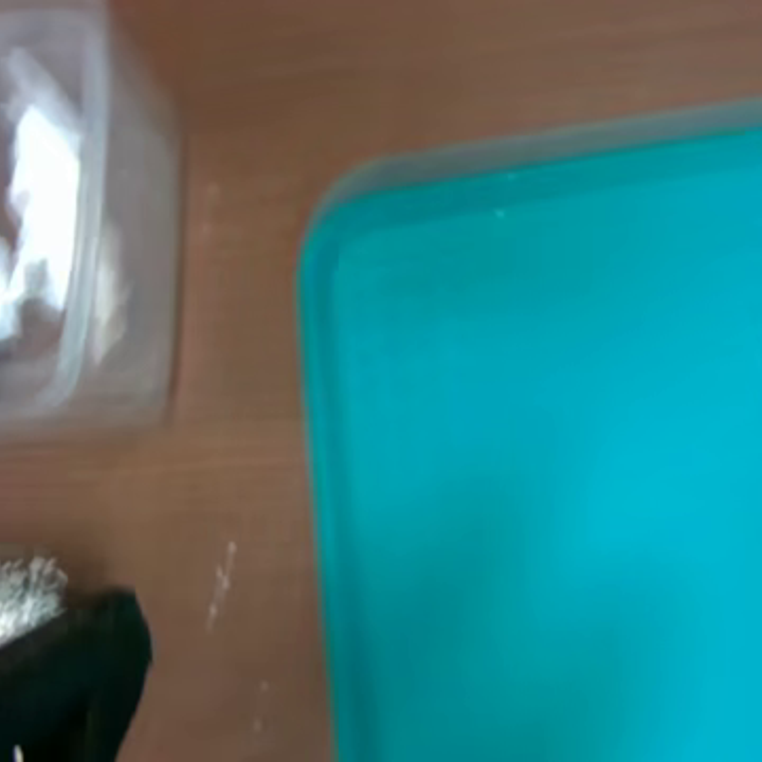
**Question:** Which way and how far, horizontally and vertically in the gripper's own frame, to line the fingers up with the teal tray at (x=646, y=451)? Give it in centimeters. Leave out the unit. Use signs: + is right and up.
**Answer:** (+8.1, -10.2)

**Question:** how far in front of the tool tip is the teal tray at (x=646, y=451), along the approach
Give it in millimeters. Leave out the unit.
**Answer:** 211

